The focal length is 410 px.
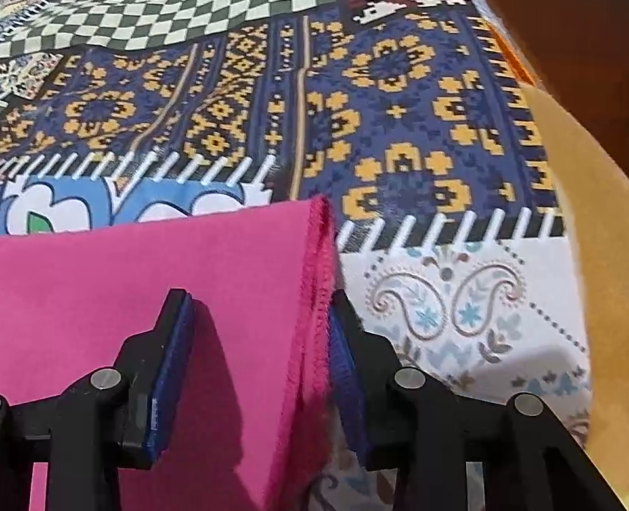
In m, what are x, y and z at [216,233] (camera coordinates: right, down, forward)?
(-0.031, -0.007, 0.128)

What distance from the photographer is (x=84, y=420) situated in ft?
0.21

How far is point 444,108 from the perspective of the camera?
14.2cm

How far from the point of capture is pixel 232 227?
128 mm

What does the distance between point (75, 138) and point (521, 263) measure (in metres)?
0.20

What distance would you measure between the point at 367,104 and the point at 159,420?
133 millimetres

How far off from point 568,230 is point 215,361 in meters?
0.12

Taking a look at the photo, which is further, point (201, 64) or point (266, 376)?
point (201, 64)

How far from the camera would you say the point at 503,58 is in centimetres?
15.2

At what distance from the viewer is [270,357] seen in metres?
0.11

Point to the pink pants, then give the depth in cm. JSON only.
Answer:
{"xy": [3, 328], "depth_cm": 11.6}

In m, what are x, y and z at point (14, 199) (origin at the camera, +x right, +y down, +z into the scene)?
(-0.138, -0.022, 0.150)

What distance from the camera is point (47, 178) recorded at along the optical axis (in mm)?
153

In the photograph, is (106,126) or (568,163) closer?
(568,163)

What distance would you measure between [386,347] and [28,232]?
154mm

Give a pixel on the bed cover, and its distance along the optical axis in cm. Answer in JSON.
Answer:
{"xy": [266, 85], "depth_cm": 17.4}

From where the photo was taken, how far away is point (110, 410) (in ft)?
0.23

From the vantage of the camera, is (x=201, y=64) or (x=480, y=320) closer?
(x=480, y=320)

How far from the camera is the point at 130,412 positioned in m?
0.07

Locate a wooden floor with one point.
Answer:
[594, 45]
